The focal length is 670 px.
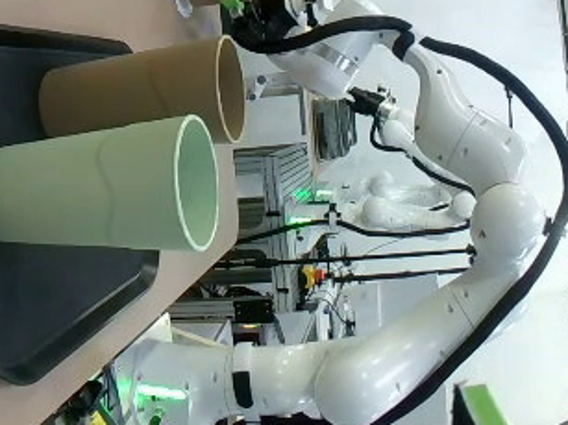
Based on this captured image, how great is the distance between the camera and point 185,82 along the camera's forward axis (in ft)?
1.602

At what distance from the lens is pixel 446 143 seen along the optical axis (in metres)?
0.998

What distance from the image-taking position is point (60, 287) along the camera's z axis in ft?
1.805

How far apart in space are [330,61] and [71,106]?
610 millimetres

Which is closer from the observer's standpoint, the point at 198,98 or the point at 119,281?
the point at 198,98

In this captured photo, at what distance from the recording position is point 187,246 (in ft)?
1.335

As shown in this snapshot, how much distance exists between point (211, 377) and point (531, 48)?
2961mm

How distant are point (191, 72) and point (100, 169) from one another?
0.430ft

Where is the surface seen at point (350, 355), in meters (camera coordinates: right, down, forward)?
(0.097, 0.211, 0.967)

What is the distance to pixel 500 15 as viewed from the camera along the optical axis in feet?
10.826

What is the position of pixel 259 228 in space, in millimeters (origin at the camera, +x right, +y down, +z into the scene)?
(-96, 64, 2681)

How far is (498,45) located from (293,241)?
1.592 meters

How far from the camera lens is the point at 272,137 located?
2.956 meters

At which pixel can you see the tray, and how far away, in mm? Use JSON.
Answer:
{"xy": [10, 300], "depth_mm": 472}

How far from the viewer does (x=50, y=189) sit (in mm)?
401

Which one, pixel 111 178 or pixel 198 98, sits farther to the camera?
pixel 198 98

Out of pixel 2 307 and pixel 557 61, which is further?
pixel 557 61

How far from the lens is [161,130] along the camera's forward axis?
39.6cm
